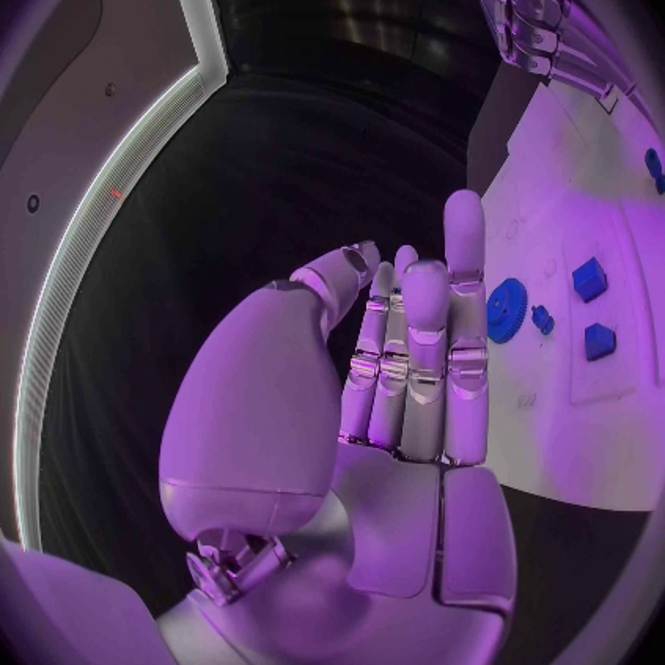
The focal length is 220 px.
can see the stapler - no
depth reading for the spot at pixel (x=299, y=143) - 74.7 centimetres
